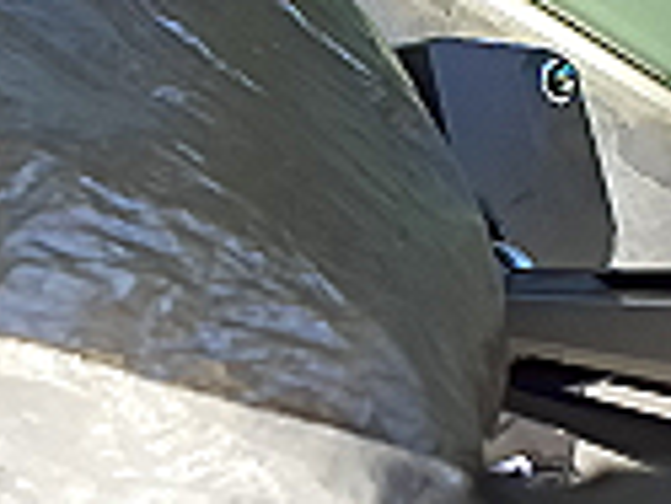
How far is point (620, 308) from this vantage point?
19.1 centimetres

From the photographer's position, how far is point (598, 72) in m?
1.110

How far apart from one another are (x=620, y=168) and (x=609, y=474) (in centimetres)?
119.4

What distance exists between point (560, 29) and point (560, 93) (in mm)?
546

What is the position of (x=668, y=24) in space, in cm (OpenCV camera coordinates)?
(71.8, -49.4, 105.3)

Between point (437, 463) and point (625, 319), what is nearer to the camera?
point (437, 463)

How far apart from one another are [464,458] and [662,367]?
3.87 inches

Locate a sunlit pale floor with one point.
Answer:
[152,436]

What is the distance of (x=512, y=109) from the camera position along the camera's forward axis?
0.582 m

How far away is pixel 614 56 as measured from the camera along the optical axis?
111.3 centimetres

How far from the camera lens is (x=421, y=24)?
0.880 meters

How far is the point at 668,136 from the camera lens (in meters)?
1.193

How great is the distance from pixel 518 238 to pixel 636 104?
33.45 inches

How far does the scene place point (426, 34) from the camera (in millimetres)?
881

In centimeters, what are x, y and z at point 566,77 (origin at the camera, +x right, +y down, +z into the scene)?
(28.5, -21.6, 60.2)

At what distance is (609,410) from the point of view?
19.3cm

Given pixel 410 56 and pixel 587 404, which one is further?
pixel 410 56

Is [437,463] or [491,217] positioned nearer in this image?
[437,463]
